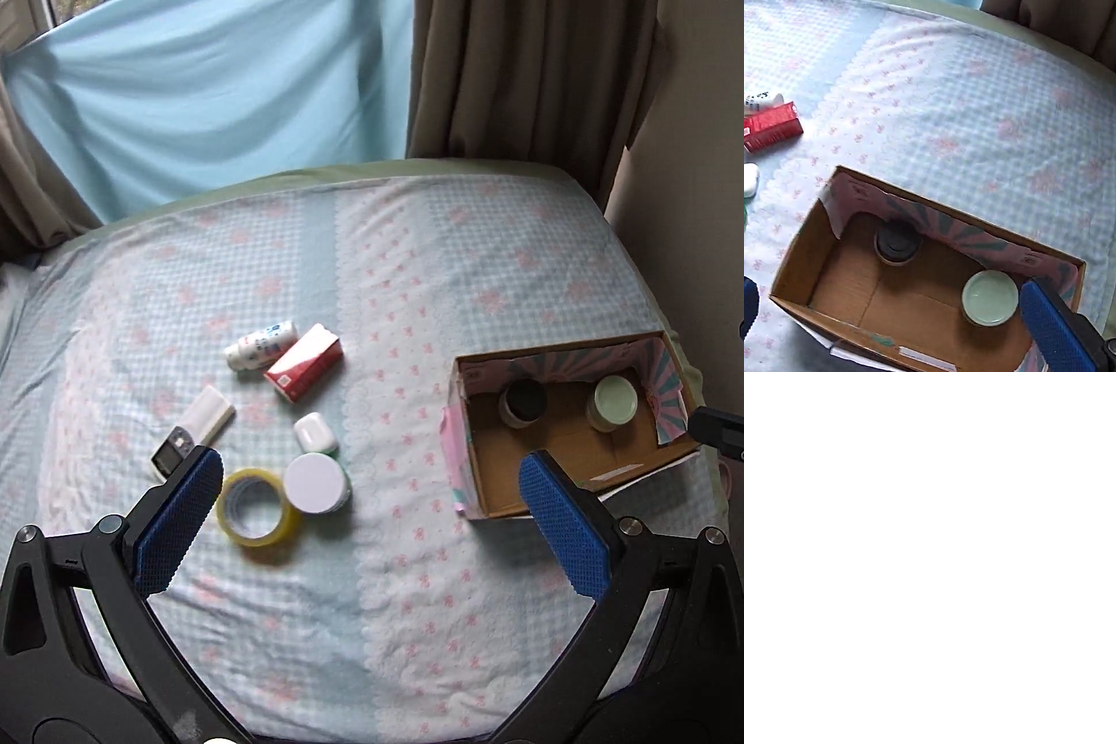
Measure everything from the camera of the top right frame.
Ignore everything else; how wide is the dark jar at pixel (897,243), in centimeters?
5 cm
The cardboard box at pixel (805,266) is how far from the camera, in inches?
14 in
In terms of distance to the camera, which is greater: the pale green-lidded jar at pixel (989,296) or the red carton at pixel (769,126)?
the red carton
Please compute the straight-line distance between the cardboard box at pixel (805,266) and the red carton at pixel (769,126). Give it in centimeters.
25 cm
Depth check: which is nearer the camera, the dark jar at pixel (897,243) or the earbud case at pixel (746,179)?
the dark jar
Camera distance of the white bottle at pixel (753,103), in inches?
19 in
